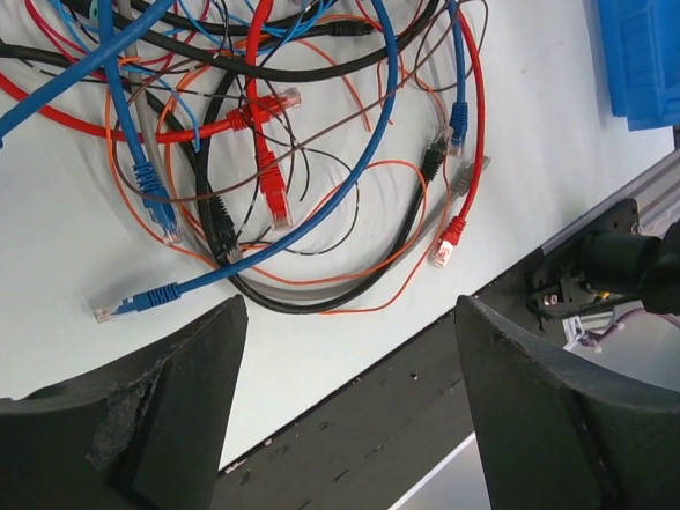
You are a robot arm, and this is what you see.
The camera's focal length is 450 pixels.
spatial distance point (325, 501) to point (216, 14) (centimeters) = 34
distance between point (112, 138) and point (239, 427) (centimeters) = 19
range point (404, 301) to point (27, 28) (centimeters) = 28
